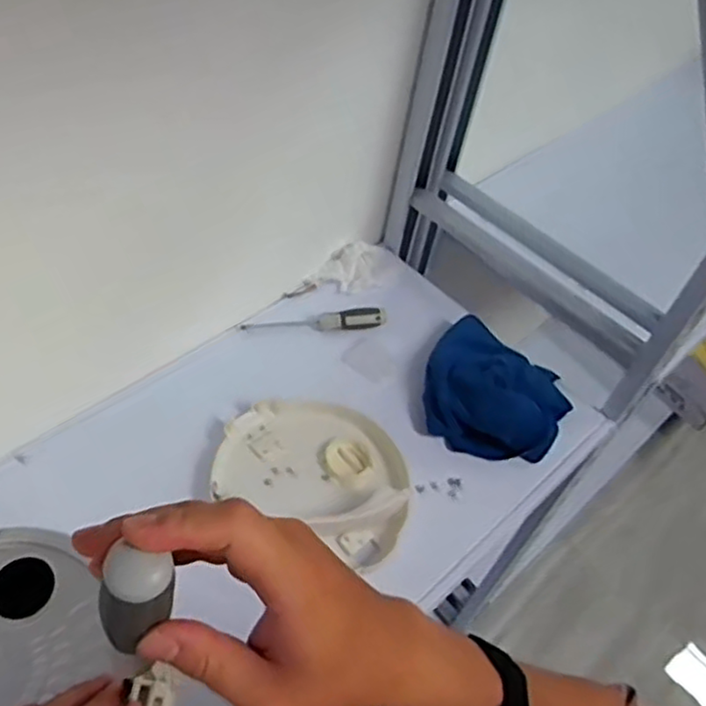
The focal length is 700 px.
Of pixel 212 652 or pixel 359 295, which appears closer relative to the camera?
pixel 212 652

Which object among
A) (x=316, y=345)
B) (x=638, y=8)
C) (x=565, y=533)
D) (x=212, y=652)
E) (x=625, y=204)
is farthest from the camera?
(x=565, y=533)

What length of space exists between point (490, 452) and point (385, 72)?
18.69 inches

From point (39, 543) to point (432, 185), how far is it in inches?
27.89

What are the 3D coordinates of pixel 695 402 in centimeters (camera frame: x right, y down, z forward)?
(91.1, 12.8, 191.9)

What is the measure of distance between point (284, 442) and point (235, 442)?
56 millimetres

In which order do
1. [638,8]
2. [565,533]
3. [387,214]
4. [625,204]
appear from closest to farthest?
[638,8] → [625,204] → [387,214] → [565,533]

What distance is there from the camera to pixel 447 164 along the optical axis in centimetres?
97.7

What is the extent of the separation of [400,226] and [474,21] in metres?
0.305

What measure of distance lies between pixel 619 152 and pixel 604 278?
17.5 centimetres

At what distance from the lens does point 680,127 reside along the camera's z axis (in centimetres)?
68.2

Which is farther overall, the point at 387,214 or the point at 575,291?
the point at 387,214

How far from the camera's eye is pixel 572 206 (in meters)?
0.888

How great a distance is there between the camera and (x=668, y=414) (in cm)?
195.4

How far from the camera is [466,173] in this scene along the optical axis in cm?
100.4

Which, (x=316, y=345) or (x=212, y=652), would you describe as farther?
(x=316, y=345)

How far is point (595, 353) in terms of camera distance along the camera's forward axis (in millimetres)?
1038

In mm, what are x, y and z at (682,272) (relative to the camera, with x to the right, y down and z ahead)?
(361, -89, 783)

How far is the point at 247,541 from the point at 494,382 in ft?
1.871

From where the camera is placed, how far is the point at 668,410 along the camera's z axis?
1.940 metres

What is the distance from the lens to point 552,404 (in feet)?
2.790

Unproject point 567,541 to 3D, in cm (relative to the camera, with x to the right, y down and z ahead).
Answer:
(67.6, 59.3, 227.4)

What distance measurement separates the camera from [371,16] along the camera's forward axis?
30.99 inches
